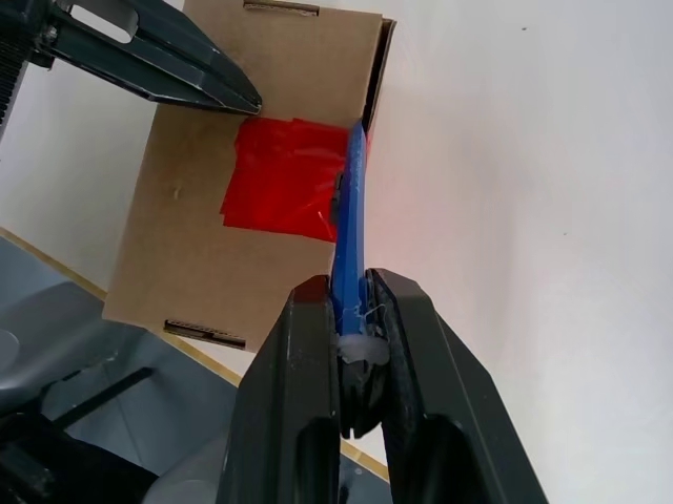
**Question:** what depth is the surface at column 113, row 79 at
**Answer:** 132 millimeters

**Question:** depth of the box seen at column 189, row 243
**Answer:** 153 millimeters

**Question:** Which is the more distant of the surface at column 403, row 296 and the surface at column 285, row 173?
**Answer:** the surface at column 285, row 173

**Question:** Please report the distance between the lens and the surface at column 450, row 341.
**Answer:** 69 millimeters

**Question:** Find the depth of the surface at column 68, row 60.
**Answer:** 128 millimeters

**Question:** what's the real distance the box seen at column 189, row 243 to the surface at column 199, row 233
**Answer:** 5 millimeters

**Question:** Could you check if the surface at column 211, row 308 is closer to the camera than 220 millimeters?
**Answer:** yes

